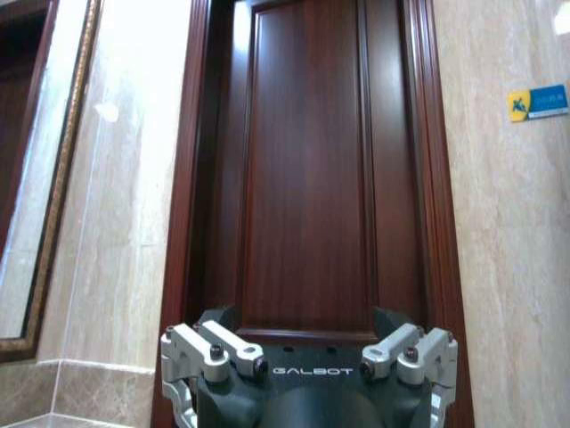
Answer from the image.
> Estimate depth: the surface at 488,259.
71 cm
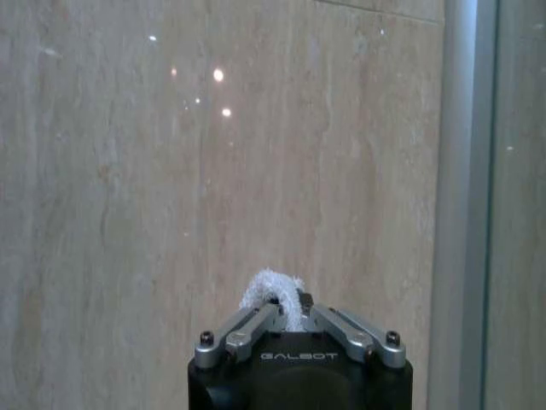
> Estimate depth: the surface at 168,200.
28 cm
